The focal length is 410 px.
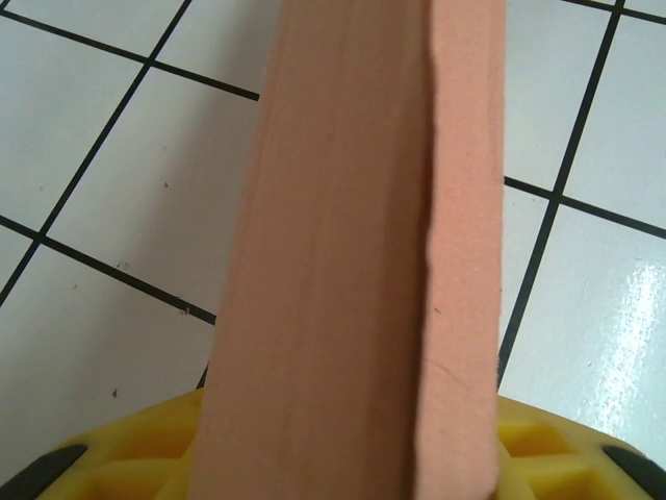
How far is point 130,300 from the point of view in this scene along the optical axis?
171 millimetres

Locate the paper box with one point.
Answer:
[354,241]

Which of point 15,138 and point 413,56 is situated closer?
point 413,56

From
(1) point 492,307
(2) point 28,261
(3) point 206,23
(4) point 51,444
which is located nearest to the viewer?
(1) point 492,307

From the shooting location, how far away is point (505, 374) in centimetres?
14.9

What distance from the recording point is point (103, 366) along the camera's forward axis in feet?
0.54

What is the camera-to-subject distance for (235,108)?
19.2 cm

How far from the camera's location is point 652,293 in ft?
0.49

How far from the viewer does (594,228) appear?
0.16 m

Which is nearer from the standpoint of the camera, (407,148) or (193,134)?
(407,148)

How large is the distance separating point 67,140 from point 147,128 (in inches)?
1.59

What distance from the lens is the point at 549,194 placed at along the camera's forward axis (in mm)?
166

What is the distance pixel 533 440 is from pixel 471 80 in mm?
59

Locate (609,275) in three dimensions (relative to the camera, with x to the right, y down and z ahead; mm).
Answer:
(105, 9, 154)

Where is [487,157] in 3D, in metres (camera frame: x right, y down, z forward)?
(0.025, -0.015, 0.065)

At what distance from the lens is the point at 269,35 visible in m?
0.20

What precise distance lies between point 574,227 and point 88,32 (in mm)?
253

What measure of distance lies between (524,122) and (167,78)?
0.17 metres
